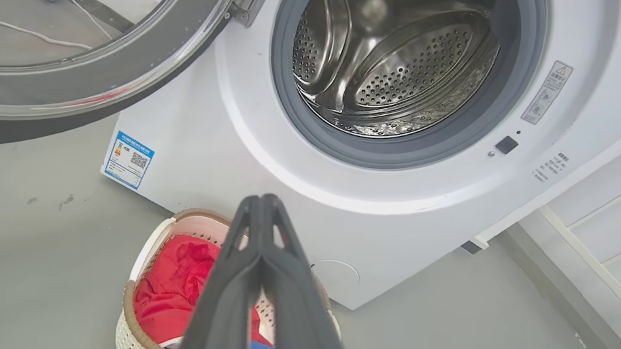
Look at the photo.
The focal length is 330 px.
In camera coordinates, pixel 343,162 has a depth of 21.8 inches.
A string stretched from pixel 412,9 to pixel 29,286 would measure 34.8 inches.
Seen from the camera, of pixel 194,179 and pixel 471,267 the further one is pixel 471,267.
The range from the camera to pixel 29,286 is 16.8 inches.
Pixel 583,105 has a depth from the camera of 17.9 inches.
From where the picture was taken, pixel 412,9 is about 30.1 inches away.
The estimated depth of pixel 18,173 from the camera is 20.6 inches.
Pixel 343,162 and pixel 18,173 sit about 22.2 inches from each other.
